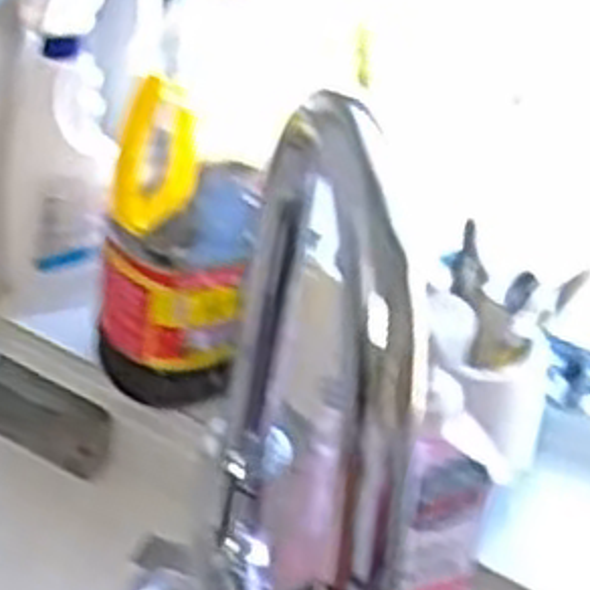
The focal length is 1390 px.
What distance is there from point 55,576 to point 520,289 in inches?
13.46

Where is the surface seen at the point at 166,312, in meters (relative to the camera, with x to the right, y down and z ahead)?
(-0.078, 0.010, 0.843)

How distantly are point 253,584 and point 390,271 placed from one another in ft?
1.010

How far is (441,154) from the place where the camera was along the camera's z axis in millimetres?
872

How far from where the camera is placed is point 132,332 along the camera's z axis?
2.904 ft

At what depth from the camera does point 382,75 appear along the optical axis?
0.895 m

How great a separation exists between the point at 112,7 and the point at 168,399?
0.261m

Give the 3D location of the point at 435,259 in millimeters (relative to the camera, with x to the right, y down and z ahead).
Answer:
(84, -21, 852)

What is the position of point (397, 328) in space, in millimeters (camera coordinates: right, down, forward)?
(34, 11, 471)

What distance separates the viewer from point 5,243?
0.937 metres

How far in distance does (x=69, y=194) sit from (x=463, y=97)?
0.869ft

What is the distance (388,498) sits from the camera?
476 millimetres

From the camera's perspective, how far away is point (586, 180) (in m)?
0.851

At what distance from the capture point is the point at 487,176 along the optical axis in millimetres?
867

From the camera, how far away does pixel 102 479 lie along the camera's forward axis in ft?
3.070

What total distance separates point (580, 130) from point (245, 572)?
344mm

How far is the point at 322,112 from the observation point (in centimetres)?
53.3
